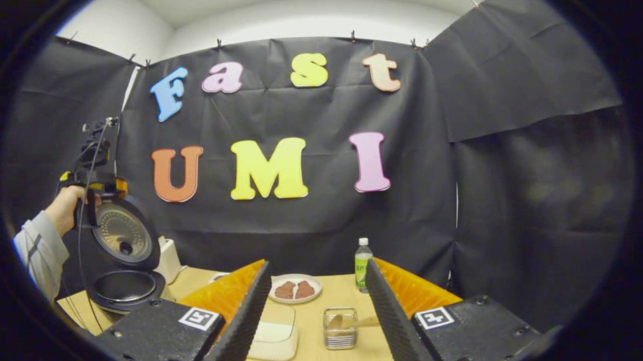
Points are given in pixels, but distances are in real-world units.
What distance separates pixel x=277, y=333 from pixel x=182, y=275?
0.562 m
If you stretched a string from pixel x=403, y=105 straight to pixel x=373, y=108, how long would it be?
0.162 m
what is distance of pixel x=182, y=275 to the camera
0.679 m
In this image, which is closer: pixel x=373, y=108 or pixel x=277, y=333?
Pixel x=277, y=333
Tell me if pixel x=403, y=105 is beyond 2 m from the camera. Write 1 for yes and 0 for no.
0
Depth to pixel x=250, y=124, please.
0.985 m
